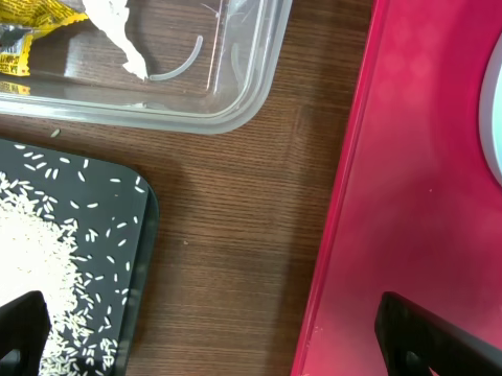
| sideways alignment to the black tray at (124, 198) (mm) | left 56 |
| fingertip-to-red tray at (434, 239) lateral offset (mm) | right 158 |
| the black tray at (124, 198) forward distance from tips along the gripper's axis (mm) | 119 |
